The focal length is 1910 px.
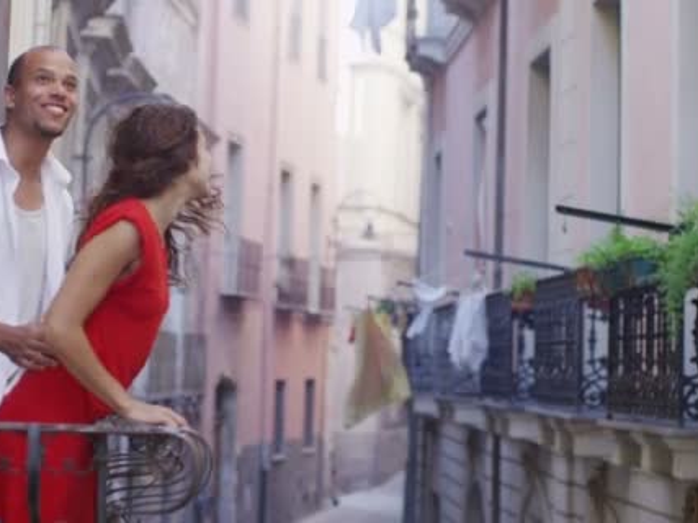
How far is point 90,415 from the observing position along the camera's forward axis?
4.37 m

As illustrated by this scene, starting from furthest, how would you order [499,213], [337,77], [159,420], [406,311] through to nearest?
1. [337,77]
2. [406,311]
3. [499,213]
4. [159,420]

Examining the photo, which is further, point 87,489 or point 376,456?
point 376,456

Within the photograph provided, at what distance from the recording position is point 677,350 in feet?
34.1

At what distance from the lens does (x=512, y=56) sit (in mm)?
20473

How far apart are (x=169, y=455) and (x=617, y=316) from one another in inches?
319

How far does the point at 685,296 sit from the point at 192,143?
6.76 metres

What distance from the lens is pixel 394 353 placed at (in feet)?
90.7

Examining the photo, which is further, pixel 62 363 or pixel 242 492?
pixel 242 492

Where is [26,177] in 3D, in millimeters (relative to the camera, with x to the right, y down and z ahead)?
(-827, -216, 4902)

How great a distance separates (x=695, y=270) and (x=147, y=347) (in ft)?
19.0

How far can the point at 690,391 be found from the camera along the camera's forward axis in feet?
33.8

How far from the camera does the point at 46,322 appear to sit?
4173mm

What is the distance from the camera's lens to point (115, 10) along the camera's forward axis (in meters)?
20.3

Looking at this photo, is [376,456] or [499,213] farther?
[376,456]

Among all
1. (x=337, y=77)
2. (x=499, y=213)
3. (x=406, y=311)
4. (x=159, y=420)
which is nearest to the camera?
(x=159, y=420)

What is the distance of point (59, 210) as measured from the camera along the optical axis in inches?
195

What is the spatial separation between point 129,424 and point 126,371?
229 mm

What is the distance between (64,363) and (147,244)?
327mm

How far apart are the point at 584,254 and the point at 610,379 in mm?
1098

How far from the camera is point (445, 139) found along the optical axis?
87.2 feet

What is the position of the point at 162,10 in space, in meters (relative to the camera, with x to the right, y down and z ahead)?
(-2.43, -3.27, 24.93)

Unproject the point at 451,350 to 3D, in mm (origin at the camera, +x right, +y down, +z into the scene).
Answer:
(960, 830, 17839)
